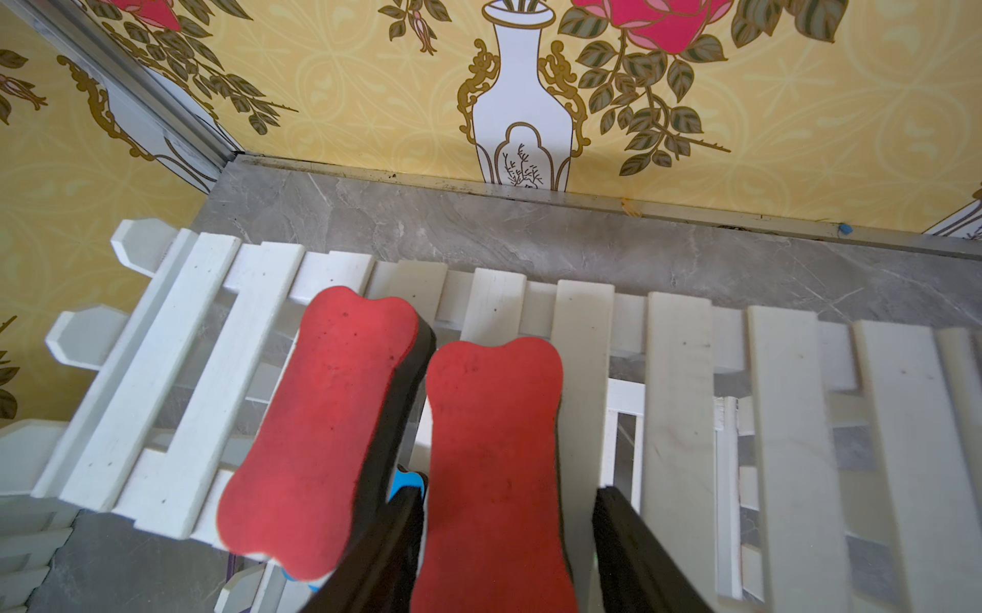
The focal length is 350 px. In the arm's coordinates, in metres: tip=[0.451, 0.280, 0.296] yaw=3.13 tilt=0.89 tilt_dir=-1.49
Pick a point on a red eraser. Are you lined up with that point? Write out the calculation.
Red eraser: pixel (302, 501)
Spot straight below the gripper: (503, 505)
Offset right in the image ≈ -0.049 m
Offset up in the image ≈ 0.001 m
Image right, in the arm's axes = (cos(yaw), sin(yaw)) = (cos(3.13), sin(3.13)) = (-1.000, 0.012)
Image up, in the arm's axes = (-sin(yaw), cos(yaw)) = (-0.012, -1.000)
Move = offset right × image right + offset up × image up = -0.049 × (-1.000, 0.012) + 0.001 × (-0.012, -1.000) = (0.049, -0.002) m
Target = tip + move = (0.451, 0.280) + (0.049, -0.002) = (0.500, 0.278) m
Distance to move = √(0.049² + (-0.002)²) = 0.049 m
Lined up (within 0.02 m)? 0.049 ≥ 0.02, so no
